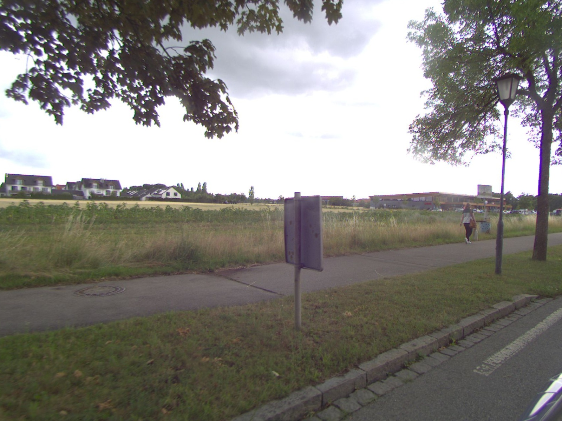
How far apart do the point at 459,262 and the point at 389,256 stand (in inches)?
74.5

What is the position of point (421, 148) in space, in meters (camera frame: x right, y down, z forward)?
(4.63, -1.95, 11.48)

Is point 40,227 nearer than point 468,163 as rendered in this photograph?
No

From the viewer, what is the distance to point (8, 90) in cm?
397

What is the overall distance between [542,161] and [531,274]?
3.64m

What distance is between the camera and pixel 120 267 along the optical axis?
696 centimetres

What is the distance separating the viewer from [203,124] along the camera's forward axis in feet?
13.6

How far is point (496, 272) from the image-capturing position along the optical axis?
742 cm

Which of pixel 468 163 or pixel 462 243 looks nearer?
pixel 468 163

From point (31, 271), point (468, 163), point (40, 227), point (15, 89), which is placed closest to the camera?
point (15, 89)

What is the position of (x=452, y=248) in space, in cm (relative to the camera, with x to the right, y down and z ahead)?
(612, 131, 1248)

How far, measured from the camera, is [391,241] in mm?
13233

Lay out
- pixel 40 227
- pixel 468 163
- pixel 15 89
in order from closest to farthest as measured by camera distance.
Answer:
pixel 15 89 < pixel 468 163 < pixel 40 227

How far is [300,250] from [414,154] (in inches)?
199

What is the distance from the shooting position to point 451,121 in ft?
36.3

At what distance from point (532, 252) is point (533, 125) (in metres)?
4.25

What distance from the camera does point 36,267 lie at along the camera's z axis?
668 centimetres

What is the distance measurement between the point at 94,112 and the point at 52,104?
54cm

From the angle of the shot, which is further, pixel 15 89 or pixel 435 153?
pixel 435 153

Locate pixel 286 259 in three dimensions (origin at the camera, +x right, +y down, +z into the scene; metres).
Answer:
(0.15, 1.26, 9.36)

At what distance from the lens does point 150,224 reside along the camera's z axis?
19.9m

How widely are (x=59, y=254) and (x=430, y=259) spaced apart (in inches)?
363

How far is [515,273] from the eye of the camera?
23.9 feet
